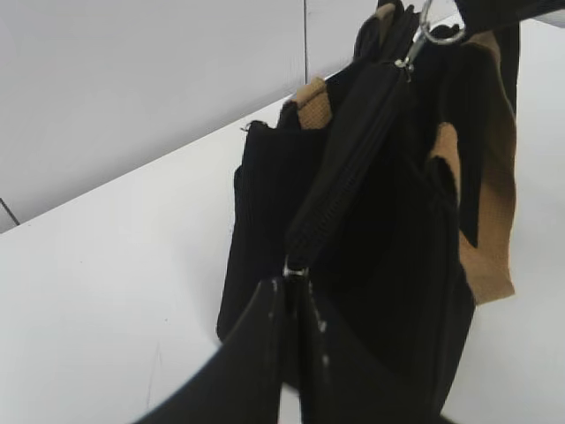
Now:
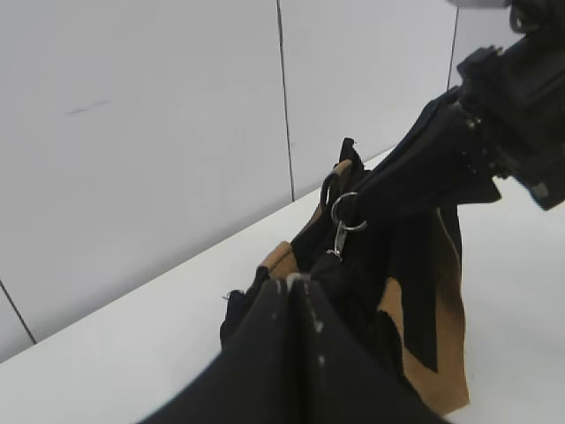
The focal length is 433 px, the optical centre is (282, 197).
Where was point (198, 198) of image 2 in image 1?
[198, 72]
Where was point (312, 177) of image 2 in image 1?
[325, 63]
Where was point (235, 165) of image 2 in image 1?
[241, 35]
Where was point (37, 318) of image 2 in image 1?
[20, 200]
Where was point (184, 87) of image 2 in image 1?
out of view
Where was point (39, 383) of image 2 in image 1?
[22, 266]
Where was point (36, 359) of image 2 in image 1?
[19, 242]
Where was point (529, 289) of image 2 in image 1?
out of view
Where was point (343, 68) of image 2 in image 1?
out of view
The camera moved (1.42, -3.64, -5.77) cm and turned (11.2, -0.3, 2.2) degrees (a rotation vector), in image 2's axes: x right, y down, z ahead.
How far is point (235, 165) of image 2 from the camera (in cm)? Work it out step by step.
In image 1: (241, 35)
Lens distortion: small
With the camera's turn undone = (241, 35) rotated by (-11.2, 0.3, -2.2) degrees = (241, 128)
Shift in y = 128 - 165 = -37 px
Pixels from centre = 128 - 197 = -69 px
Depth = (focal length * move down - pixels from centre * move ahead) / shift = (433 * (-3.64) - (-69) * (-5.77)) / (-37) = (-1576.12 - 398.13) / (-37) = -1974.25 / (-37) = 53.4 cm
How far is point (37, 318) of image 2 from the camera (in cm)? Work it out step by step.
In image 1: (20, 200)
Lens distortion: small
With the camera's turn undone = (20, 200) rotated by (-11.2, 0.3, -2.2) degrees = (19, 296)
Shift in y = 296 - 318 = -22 px
Pixels from centre = 296 - 197 = 99 px
Depth = (focal length * move down - pixels from centre * move ahead) / shift = (433 * (-3.64) - 99 * (-5.77)) / (-22) = (-1576.12 - (-571.23)) / (-22) = -1004.89 / (-22) = 45.7 cm
